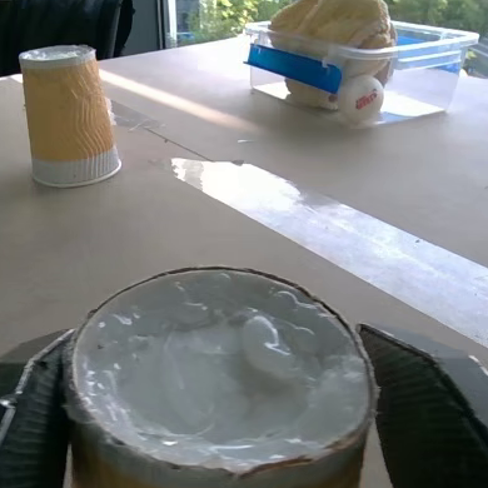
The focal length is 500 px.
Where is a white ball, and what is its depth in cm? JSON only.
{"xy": [359, 94], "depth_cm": 43.4}
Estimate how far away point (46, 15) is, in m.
1.045
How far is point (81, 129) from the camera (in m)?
0.345
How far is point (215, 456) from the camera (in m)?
0.069
